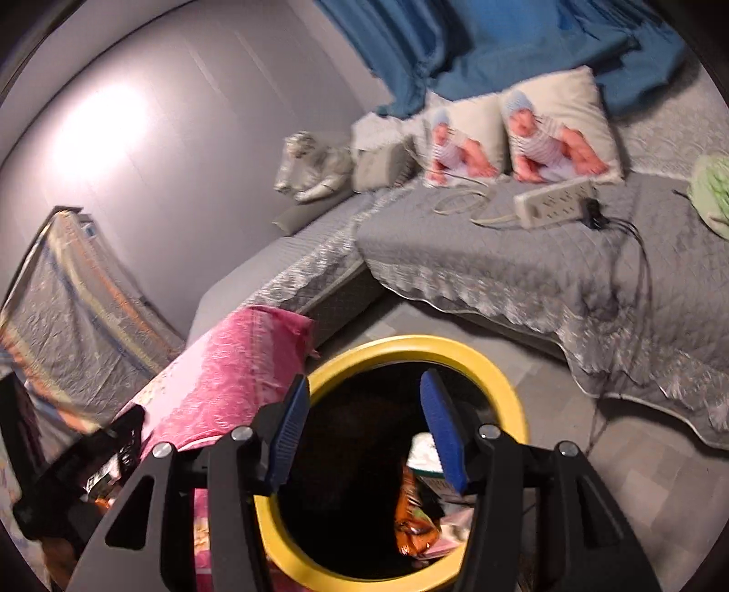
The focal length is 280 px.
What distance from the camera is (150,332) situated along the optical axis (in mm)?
1291

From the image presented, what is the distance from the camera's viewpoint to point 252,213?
1862 mm

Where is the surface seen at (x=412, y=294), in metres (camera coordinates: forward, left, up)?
(1.017, -0.175, 0.056)

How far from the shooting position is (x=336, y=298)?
1.26 m

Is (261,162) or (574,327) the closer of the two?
(574,327)

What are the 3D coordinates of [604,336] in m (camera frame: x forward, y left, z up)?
(0.373, -0.443, -0.049)

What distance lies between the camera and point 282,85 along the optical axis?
1623 mm

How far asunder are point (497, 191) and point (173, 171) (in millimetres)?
2030

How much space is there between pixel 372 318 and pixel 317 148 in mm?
1259

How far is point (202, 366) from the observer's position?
1.498ft

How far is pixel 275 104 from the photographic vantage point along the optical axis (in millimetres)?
1659

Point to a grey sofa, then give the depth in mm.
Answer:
(501, 264), 543 mm

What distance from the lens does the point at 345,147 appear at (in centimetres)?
183.1

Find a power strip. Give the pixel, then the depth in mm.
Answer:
(556, 203), 455 mm

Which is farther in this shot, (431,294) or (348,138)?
(348,138)

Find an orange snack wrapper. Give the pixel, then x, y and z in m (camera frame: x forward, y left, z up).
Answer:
(413, 524), at (0.271, -0.060, -0.268)

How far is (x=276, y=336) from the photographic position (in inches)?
24.43

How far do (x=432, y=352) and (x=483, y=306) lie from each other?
47.1 cm

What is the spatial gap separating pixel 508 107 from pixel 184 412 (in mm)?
1216

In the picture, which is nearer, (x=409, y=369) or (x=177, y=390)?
(x=409, y=369)
